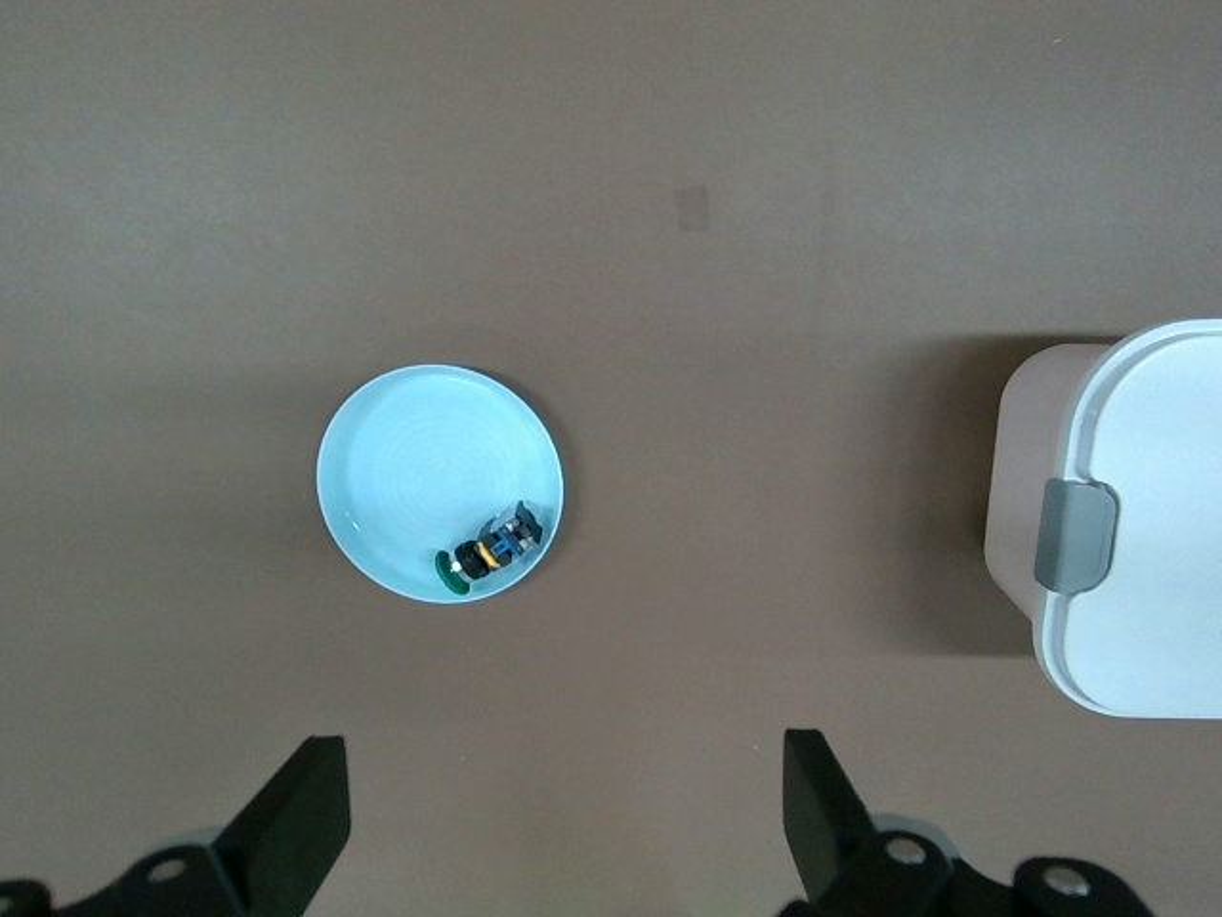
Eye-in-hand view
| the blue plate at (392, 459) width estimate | 18.6cm. |
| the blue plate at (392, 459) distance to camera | 56.3cm. |
